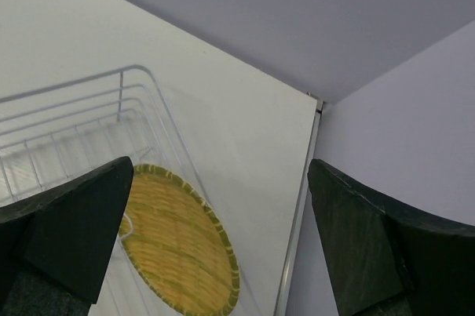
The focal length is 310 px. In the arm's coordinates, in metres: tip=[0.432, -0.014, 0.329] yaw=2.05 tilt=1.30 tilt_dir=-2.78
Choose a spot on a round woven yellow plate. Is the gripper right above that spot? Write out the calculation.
Round woven yellow plate: at (159, 200)
Going straight down, the gripper lands at: (156, 213)
Gap right in the image: about 0.000 m
Gap up in the image: about 0.011 m
Image right, in the arm's axes = (cos(yaw), sin(yaw)) = (cos(2.05), sin(2.05)) = (-0.461, 0.887)
Image up, in the arm's axes = (-sin(yaw), cos(yaw)) = (-0.887, -0.461)
Move = gap right * image right + gap up * image up = 0.000 * (-0.461, 0.887) + 0.011 * (-0.887, -0.461) = (-0.010, -0.005) m
New position = tip + move = (0.432, -0.014) + (-0.010, -0.005) = (0.422, -0.019) m
Length of the move = sqrt((-0.010)^2 + (-0.005)^2) = 0.011 m
Lined up (within 0.02 m)? 0.011 < 0.02, so yes
